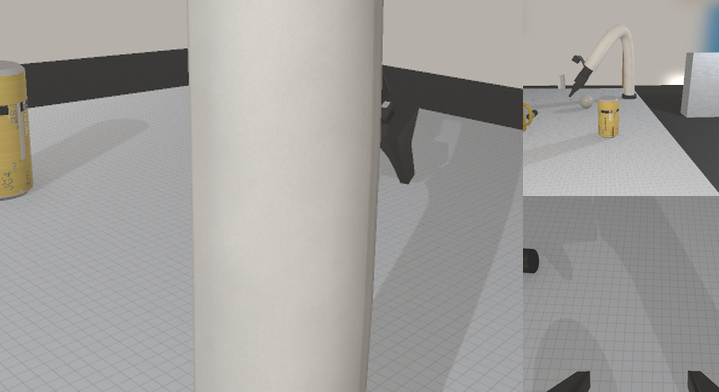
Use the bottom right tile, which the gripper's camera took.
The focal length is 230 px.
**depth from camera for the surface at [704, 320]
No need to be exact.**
It's 23 cm away.

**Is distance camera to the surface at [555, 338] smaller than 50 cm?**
yes

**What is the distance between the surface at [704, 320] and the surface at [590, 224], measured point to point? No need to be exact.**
Just about 19 cm.

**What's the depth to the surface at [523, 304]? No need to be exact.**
Roughly 25 cm from the viewpoint.

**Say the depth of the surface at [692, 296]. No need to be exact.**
That's 25 cm.

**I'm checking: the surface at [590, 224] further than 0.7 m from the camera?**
no

